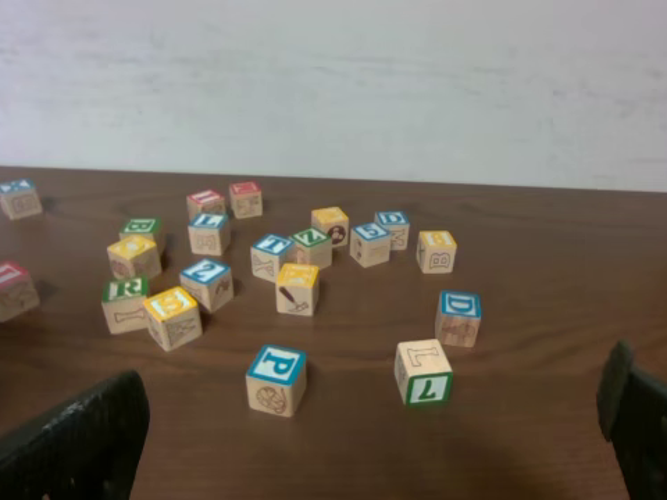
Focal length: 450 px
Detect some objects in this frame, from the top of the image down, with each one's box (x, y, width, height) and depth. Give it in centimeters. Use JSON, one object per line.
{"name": "wooden alphabet block", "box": [229, 182, 34, 37], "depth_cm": 49.6}
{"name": "wooden alphabet block", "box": [188, 190, 39, 29], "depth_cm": 46.7}
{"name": "wooden alphabet block", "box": [311, 207, 38, 40], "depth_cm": 44.8}
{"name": "wooden alphabet block", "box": [375, 211, 35, 39], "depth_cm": 45.3}
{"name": "wooden alphabet block", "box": [189, 214, 42, 42], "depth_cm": 42.5}
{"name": "wooden alphabet block", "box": [120, 218, 45, 38], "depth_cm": 42.1}
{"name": "wooden alphabet block", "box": [350, 222, 40, 46], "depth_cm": 42.5}
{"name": "wooden alphabet block", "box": [292, 228, 40, 41], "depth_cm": 40.6}
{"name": "wooden alphabet block", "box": [417, 231, 40, 43], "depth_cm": 42.3}
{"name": "wooden alphabet block", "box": [250, 235, 45, 48], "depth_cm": 39.3}
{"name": "wooden alphabet block", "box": [107, 236, 54, 43], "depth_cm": 37.4}
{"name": "wooden alphabet block", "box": [181, 258, 52, 54], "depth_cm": 35.0}
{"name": "wooden alphabet block", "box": [277, 264, 43, 53], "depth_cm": 35.6}
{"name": "wooden alphabet block", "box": [101, 278, 48, 57], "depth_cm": 32.8}
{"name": "wooden alphabet block", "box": [143, 286, 58, 65], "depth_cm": 31.6}
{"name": "wooden alphabet block", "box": [435, 290, 47, 57], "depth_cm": 33.6}
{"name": "wooden alphabet block", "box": [395, 339, 58, 67], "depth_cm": 28.5}
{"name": "wooden alphabet block", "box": [246, 346, 61, 71], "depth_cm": 27.2}

